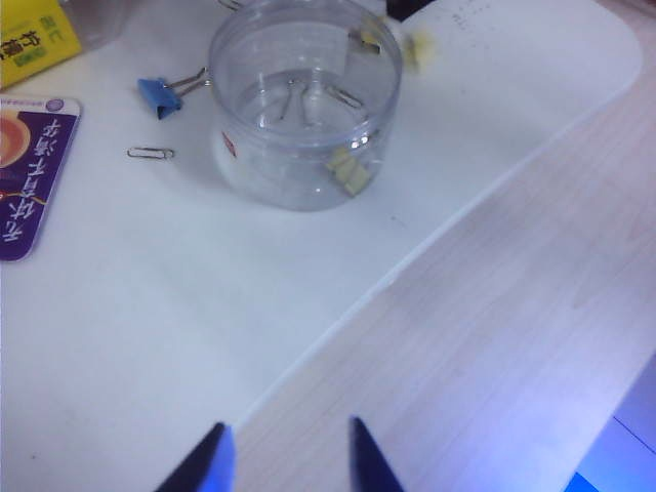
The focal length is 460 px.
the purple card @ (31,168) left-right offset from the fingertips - 169mm left
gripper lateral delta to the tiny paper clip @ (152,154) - 105mm left
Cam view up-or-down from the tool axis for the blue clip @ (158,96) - up
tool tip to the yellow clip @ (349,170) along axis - 211mm
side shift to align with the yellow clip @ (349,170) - 15mm right
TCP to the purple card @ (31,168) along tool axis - 192mm
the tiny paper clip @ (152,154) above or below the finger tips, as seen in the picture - above
